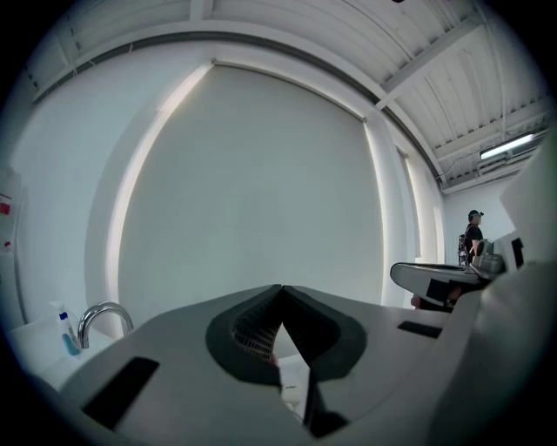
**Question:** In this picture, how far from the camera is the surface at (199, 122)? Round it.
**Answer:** Around 48 centimeters.

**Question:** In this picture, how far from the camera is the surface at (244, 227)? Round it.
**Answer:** Around 49 centimeters.

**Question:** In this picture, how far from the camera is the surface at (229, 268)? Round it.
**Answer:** Around 45 centimeters.

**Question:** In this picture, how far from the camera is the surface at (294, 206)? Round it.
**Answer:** Around 58 centimeters.

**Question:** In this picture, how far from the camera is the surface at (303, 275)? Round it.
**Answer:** Around 55 centimeters.

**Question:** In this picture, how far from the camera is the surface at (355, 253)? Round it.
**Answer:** Around 69 centimeters.

